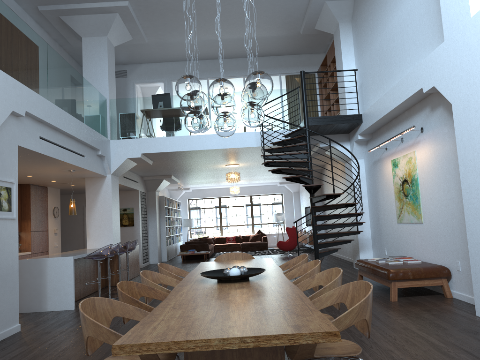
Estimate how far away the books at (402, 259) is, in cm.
698.2
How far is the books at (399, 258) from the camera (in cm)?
730.0
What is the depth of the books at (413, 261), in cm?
665.2
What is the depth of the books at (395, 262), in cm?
667.5
